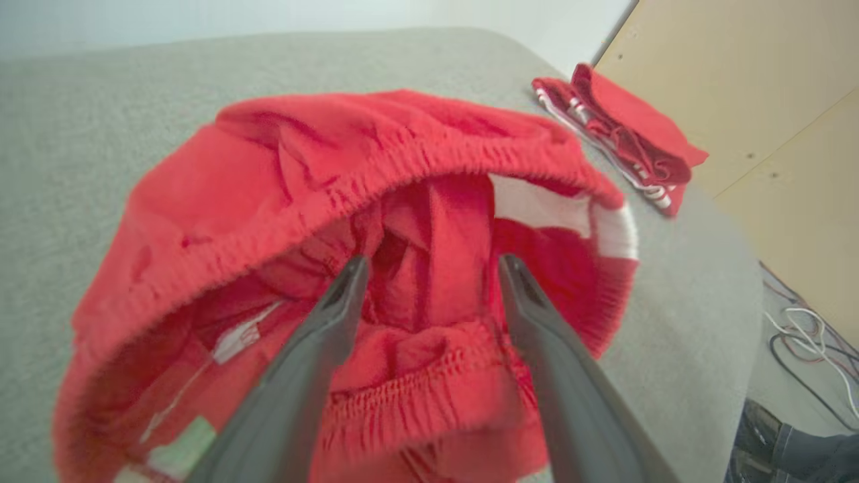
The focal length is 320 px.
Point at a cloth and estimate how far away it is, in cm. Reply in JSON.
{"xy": [592, 104], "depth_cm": 30.0}
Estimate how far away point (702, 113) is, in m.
0.930
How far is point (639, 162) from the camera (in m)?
0.290
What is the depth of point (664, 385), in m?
0.213
